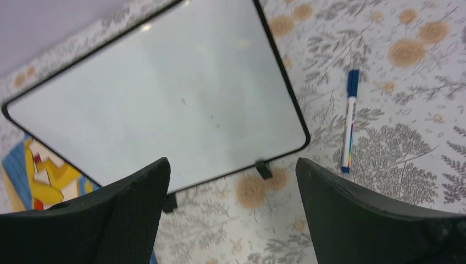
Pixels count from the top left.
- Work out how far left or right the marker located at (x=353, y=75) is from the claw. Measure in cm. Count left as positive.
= -16.0
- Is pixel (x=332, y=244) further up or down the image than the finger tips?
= down
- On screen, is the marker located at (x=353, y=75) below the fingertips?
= no
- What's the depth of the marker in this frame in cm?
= 31.8
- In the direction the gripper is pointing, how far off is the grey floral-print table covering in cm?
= 3.6
